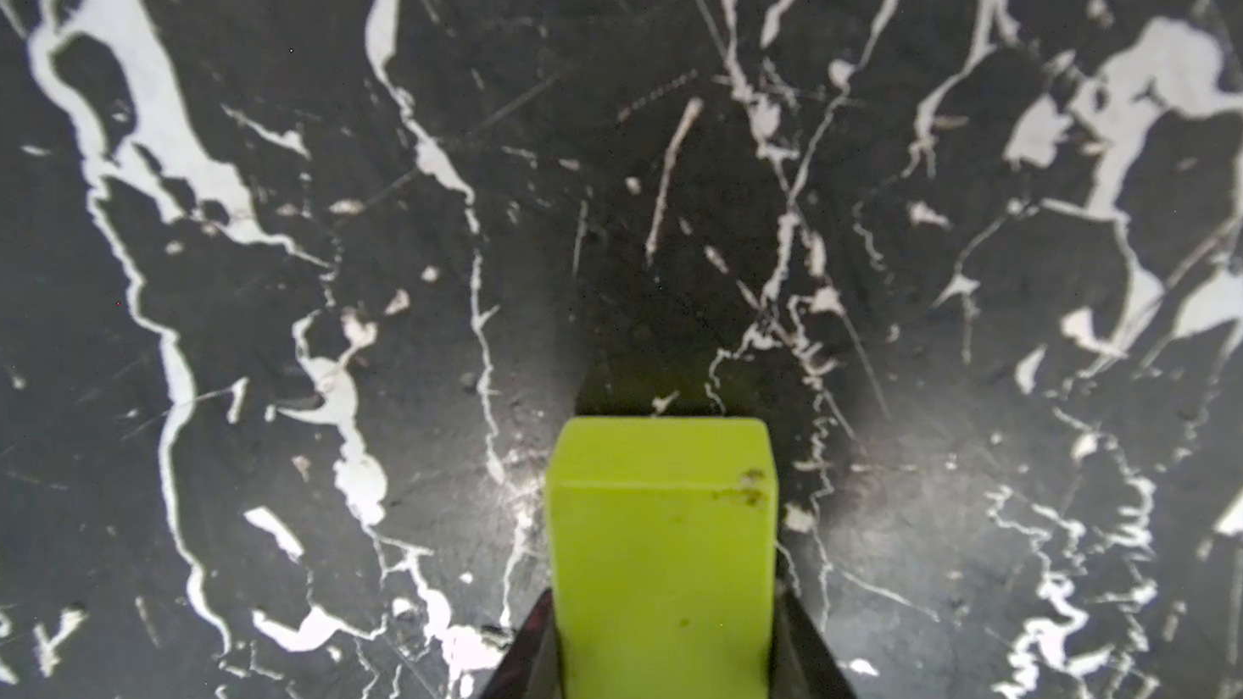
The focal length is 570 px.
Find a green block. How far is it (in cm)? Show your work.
Pixel: (664, 493)
Edge pixels: (554, 604), (771, 604)
Size in pixels = 771 - 554 = 217 px
Real size: about 2.8 cm
Distance = focal length * real size / size in pixels = 570 * 2.8 / 217 = 7.4 cm
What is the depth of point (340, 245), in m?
0.082
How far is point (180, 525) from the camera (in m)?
0.098
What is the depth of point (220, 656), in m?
0.106
